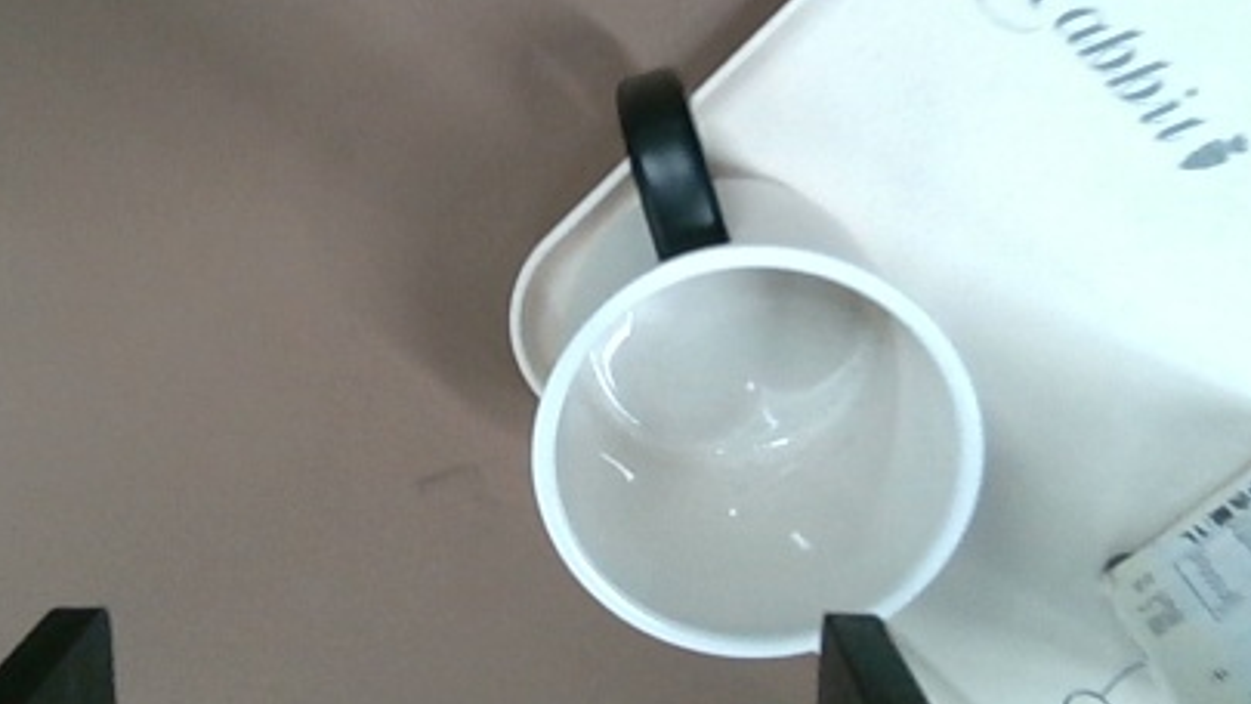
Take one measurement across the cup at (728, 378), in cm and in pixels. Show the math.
True span: about 9.1 cm
Opposite edges: (558, 549), (855, 252)
Span in the image = sqrt((855 - 558)^2 + (549 - 252)^2) = 420 px
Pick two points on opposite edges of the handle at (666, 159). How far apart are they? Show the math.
True span: about 3.9 cm
Opposite edges: (642, 76), (693, 248)
Span in the image = sqrt((693 - 642)^2 + (248 - 76)^2) = 179 px
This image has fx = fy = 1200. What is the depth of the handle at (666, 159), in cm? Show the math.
Depth = focal length * true span / span in the image = 1200 * 3.9 / 179 = 26.1 cm
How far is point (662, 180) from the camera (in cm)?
25.0
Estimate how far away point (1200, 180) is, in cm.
31.9
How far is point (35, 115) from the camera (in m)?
0.334
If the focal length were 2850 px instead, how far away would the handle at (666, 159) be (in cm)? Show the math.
Depth = focal length * true span / span in the image = 2850 * 3.9 / 179 = 62.1 cm
